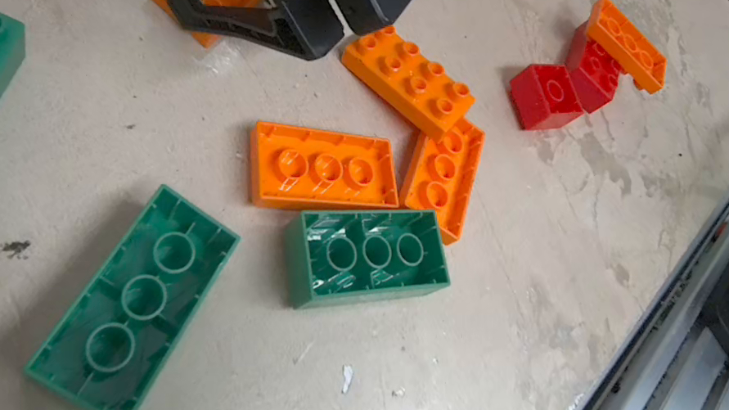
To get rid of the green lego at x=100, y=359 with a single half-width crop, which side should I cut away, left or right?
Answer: Left.
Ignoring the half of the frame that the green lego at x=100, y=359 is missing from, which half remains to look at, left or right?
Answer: Left.
